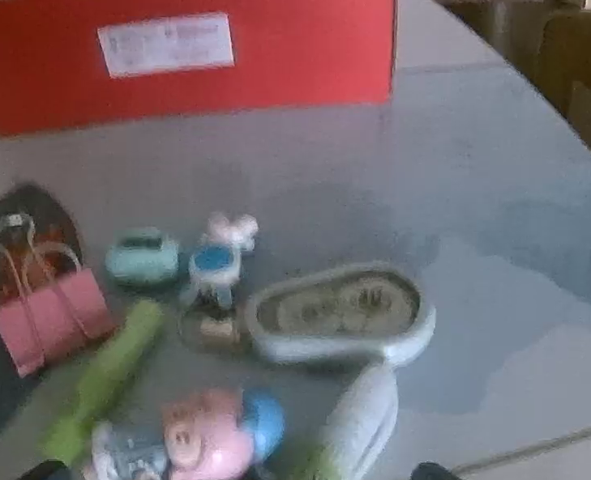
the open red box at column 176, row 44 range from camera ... 14 inches
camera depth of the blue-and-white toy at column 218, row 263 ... 11 inches
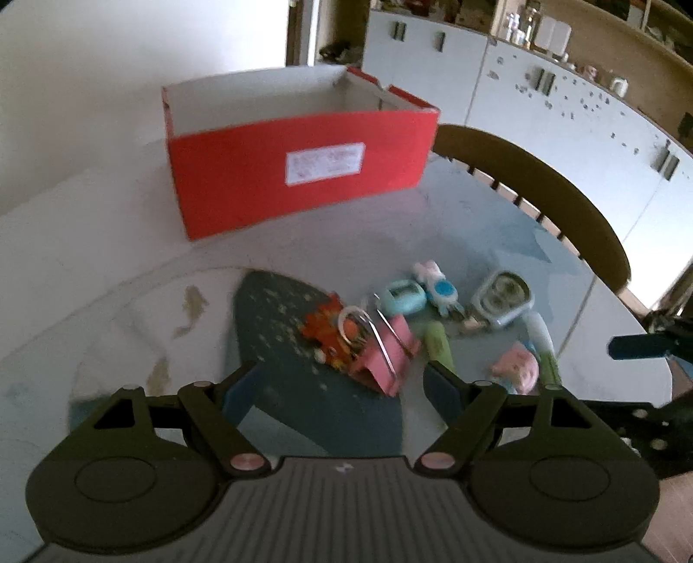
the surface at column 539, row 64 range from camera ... 48 inches
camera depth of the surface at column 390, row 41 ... 71 inches
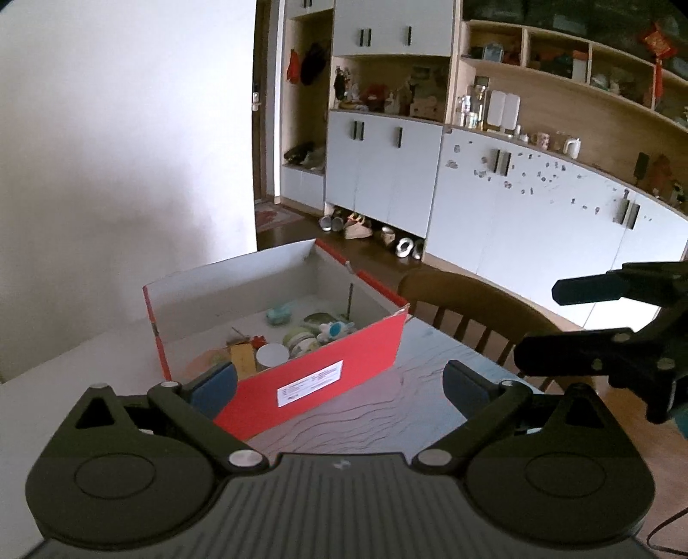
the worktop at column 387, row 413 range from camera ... 14 inches
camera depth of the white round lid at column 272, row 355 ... 14 inches
